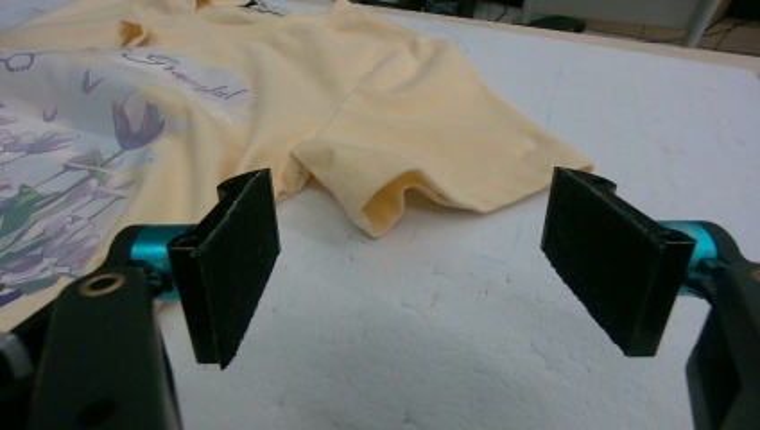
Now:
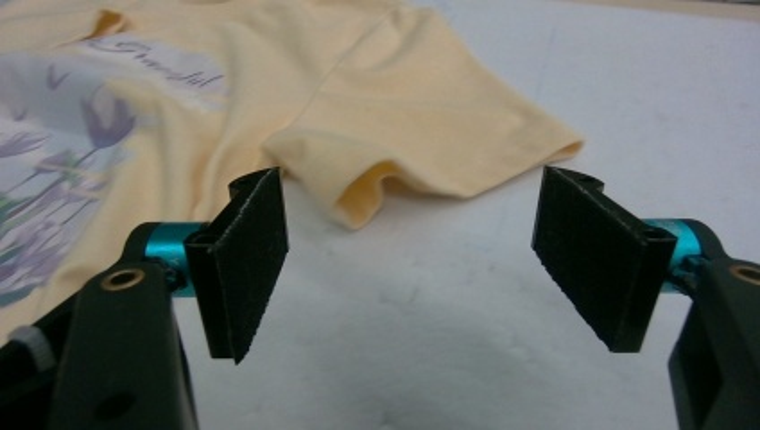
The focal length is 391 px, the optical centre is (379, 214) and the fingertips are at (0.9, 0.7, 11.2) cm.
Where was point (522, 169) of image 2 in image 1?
[537, 189]
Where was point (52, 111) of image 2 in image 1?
[83, 114]
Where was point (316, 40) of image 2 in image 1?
[338, 62]
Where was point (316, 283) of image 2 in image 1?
[338, 286]
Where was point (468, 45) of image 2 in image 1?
[480, 76]
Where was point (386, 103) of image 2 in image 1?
[405, 123]
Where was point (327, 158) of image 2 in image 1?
[356, 165]
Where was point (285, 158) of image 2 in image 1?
[313, 165]
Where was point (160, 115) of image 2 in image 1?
[190, 120]
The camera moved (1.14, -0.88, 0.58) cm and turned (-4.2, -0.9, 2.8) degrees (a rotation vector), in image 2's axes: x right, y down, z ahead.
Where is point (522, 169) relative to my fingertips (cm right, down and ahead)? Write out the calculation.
Same point in image 1: (537, 189)
Lens distortion: small
With the camera's turn undone = (537, 189) rotated by (4.2, 0.9, -2.8) degrees = (543, 152)
Parallax in x = 543 − 522 = 21 px
Pixels from centre = 543 − 379 = 164 px
Depth = (focal length × move right − pixels from centre × move ahead) ÷ parallax = (391 × 1.14 − 164 × 0.58) ÷ 21 = (445.74 − 95.12) ÷ 21 = 350.62 ÷ 21 = 16.7 cm
Right of the camera = (x − centre x) × depth ÷ focal length = (522 − 379) × 16.7 ÷ 391 = 6.1 cm
Down from the camera = (y − centre y) × depth ÷ focal length = (169 − 214) × 16.7 ÷ 391 = -1.9 cm
Offset = (right, down, depth) − fingertips = (6.1, -1.9, 16.7) − (0.9, 0.7, 11.2) = (5.2, -2.6, 5.5) cm
Between the fingers? no
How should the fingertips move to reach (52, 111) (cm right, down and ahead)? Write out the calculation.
Same point in image 1: (83, 114)
Lens distortion: small
With the camera's turn undone = (83, 114) rotated by (4.2, 0.9, -2.8) degrees = (81, 99)
Parallax in x = 81 − 52 = 29 px
Pixels from centre = 81 − 379 = -298 px
Depth = (focal length × move right − pixels from centre × move ahead) ÷ parallax = (391 × 1.14 − (-298) × 0.58) ÷ 29 = (445.74 − (-172.84)) ÷ 29 = 618.58 ÷ 29 = 21.3 cm
Right of the camera ≈ -18.0 cm
Down from the camera ≈ -5.6 cm
Offset = (right, down, depth) − fingertips = (-18.0, -5.6, 21.3) − (0.9, 0.7, 11.2) = (-18.9, -6.3, 10.1) cm
Between the fingers? no
